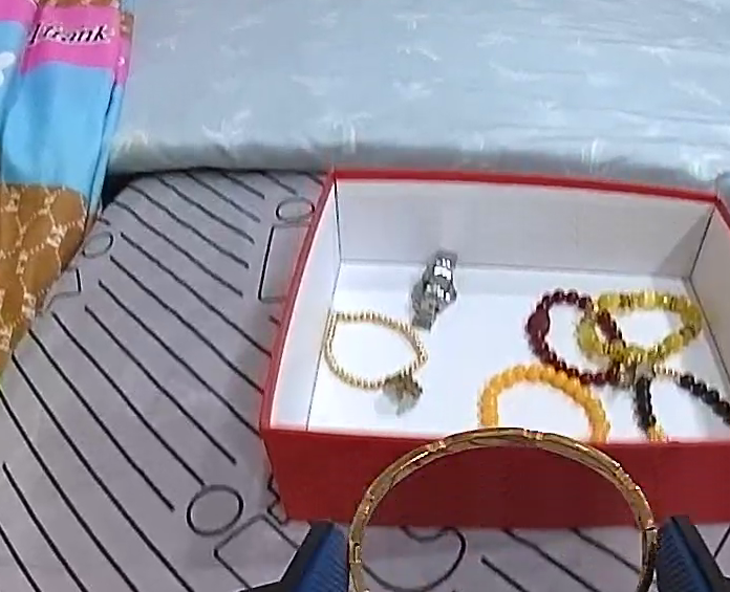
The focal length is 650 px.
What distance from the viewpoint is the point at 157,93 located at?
521mm

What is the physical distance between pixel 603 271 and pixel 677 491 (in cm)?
17.9

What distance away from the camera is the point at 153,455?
0.953ft

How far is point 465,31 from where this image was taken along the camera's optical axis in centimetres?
61.5

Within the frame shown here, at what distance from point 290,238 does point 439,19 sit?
0.371 m

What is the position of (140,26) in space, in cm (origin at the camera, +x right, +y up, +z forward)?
(-27.3, 31.3, 67.7)

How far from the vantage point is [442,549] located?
0.248m

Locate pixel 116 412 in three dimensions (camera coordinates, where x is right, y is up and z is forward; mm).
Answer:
(-129, -56, 310)

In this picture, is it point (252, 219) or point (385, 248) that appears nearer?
point (385, 248)

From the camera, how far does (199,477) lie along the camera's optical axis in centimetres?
28.1

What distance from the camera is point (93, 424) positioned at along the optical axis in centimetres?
30.5

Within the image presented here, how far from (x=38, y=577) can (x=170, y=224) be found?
0.842ft

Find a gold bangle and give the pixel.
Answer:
[502,554]

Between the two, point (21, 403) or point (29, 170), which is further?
point (29, 170)

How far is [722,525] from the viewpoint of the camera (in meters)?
0.241

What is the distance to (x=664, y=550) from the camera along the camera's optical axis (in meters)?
0.101

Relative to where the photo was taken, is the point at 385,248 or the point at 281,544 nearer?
the point at 281,544
